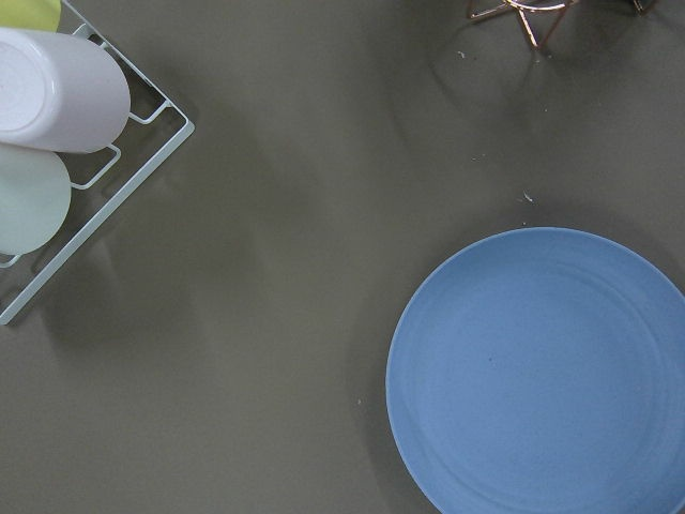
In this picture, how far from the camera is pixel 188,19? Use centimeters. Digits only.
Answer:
41.7
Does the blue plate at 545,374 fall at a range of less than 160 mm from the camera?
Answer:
no
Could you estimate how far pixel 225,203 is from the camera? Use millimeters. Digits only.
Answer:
398
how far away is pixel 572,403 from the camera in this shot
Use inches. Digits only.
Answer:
14.2
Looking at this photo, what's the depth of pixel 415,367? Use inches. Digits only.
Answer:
14.4
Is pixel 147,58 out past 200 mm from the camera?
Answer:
yes
